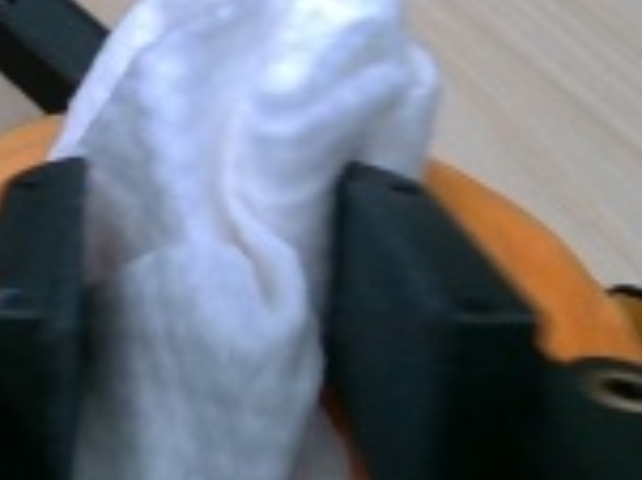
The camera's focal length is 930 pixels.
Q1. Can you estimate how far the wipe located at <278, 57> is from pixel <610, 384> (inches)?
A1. 1.7 inches

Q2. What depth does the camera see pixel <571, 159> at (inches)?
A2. 10.7 inches

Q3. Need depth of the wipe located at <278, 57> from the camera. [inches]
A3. 3.7 inches

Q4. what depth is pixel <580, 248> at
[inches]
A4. 10.1 inches

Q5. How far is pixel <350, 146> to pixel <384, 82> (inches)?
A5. 0.3 inches

